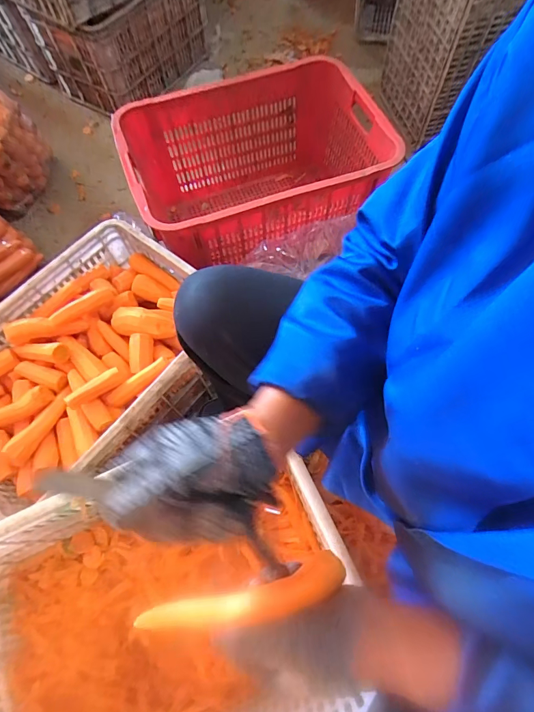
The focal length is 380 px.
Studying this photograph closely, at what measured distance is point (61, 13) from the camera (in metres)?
1.328

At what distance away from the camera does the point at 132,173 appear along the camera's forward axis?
3.024ft

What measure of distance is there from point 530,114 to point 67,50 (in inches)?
74.57

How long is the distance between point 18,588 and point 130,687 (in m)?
0.277

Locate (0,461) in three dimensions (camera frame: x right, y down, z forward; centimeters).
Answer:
(-48.0, 19.1, 69.8)

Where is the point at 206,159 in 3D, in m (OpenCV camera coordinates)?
(-0.188, -0.613, 1.211)

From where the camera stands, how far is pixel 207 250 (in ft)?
2.999

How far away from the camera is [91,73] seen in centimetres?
148.9

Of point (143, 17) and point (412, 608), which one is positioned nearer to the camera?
point (412, 608)

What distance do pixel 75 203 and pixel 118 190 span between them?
0.541ft

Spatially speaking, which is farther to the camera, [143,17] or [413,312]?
[143,17]

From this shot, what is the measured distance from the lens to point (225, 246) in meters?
0.931

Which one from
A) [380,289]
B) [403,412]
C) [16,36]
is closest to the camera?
[403,412]

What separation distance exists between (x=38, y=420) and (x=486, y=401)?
71.5cm

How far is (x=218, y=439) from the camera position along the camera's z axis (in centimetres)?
28.6

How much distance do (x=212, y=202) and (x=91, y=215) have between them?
17.27 inches

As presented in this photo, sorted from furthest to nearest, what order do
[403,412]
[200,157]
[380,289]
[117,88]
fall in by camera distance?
[117,88]
[200,157]
[380,289]
[403,412]

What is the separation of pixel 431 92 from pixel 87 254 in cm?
104.0

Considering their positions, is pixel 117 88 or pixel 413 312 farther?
pixel 117 88

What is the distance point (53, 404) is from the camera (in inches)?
27.81

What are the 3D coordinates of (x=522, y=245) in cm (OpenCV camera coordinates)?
(13.9, -6.0, 20.8)

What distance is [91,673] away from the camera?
2.207 ft

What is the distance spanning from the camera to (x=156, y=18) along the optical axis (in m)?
1.770
